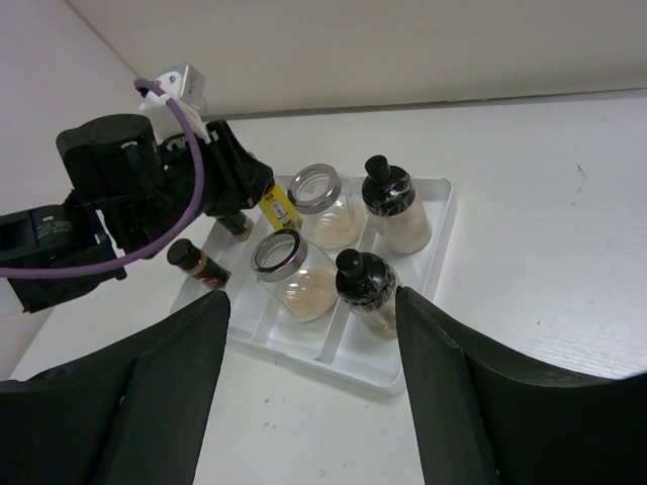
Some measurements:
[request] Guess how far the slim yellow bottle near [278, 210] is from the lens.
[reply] About 0.531m from the camera.
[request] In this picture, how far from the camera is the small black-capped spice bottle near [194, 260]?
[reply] Approximately 0.539m.
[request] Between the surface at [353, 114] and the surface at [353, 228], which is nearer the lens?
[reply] Looks like the surface at [353, 228].
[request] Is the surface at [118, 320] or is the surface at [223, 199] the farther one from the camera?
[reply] The surface at [118, 320], it's more distant.
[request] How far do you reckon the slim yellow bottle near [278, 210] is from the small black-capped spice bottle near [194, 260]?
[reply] I get 0.132m.
